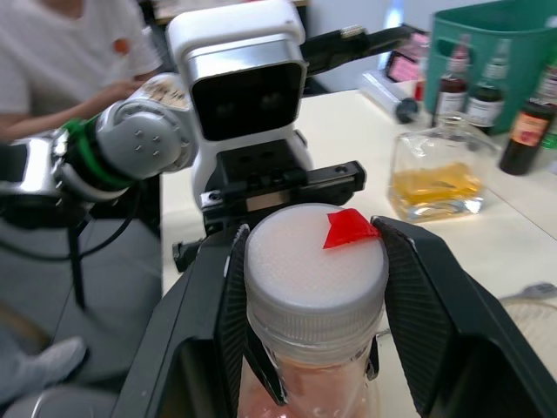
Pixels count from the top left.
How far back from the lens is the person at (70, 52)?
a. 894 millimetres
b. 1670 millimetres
a
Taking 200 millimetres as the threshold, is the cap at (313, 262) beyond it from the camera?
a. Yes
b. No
b
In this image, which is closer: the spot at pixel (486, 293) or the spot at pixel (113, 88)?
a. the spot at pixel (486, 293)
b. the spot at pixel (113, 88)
a
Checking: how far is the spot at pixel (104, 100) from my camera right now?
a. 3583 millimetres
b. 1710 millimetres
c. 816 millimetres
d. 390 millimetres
c
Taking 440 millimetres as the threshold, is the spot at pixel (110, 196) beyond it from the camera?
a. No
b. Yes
a
